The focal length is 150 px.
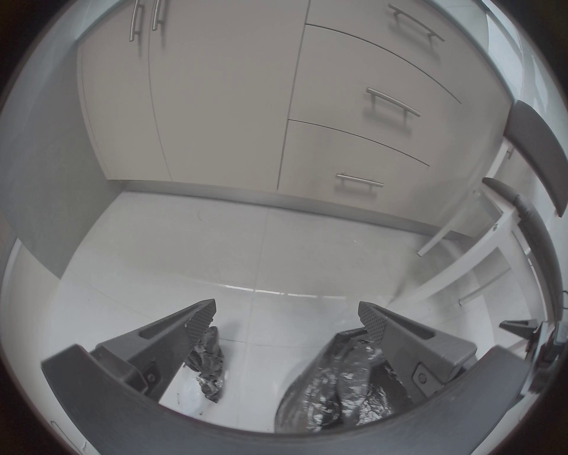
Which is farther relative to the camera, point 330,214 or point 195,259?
point 330,214

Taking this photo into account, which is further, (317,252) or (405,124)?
(317,252)

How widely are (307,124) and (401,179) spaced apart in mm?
339

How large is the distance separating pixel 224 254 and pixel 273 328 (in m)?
0.246

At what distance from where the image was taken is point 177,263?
0.386 metres

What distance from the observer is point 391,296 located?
1.346 ft

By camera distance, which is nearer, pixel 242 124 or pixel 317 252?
pixel 242 124

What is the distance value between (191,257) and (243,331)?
10.06 inches

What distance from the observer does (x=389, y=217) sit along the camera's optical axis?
0.595 metres

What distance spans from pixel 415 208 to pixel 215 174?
2.380 feet

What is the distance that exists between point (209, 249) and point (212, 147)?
0.972 ft

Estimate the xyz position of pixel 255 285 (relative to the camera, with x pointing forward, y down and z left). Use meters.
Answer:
(0.390, 0.154, 0.076)

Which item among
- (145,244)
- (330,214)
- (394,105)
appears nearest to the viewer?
(394,105)

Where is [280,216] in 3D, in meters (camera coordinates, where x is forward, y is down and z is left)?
(0.574, -0.042, 0.015)

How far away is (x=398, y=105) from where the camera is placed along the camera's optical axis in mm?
243

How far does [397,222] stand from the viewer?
24.07 inches

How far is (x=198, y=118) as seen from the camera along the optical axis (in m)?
0.307

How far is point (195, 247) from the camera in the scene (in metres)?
0.433

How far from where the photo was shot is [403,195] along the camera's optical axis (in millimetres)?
441

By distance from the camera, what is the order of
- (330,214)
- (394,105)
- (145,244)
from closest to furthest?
(394,105)
(145,244)
(330,214)

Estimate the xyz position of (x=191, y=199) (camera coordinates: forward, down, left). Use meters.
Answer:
(0.567, -0.117, 0.383)

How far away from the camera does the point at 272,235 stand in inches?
20.08

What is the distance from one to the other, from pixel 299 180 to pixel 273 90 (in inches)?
9.78
